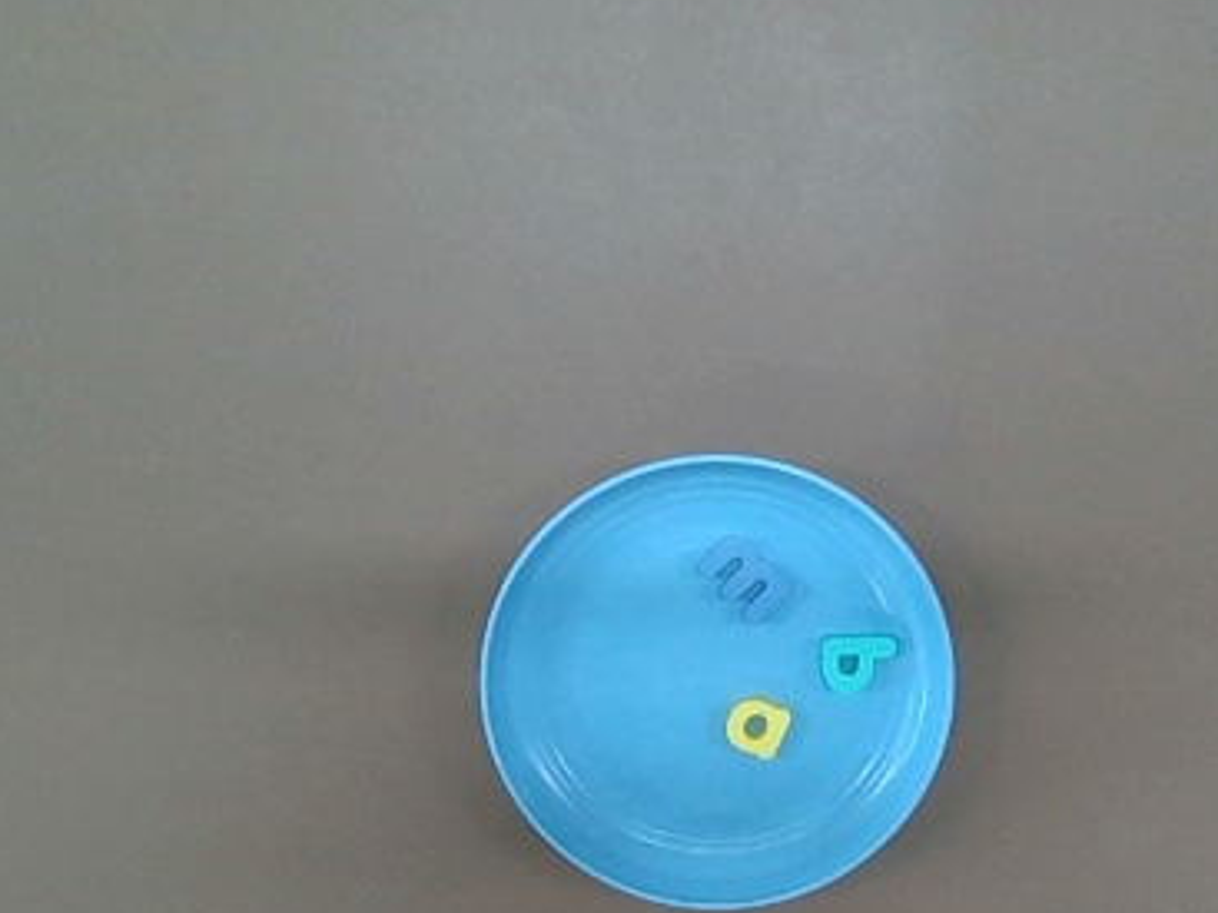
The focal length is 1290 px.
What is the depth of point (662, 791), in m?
0.56
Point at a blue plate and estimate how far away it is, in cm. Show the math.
Pixel: (715, 645)
Endpoints: (482, 682), (954, 682)
Apparent size = 954 - 482 = 472 px
Actual size ≈ 19.6 cm
Distance = focal length × actual size / apparent size = 1290 × 19.6 / 472 = 53.6 cm
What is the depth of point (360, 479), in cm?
53.6
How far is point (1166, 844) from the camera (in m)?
0.59
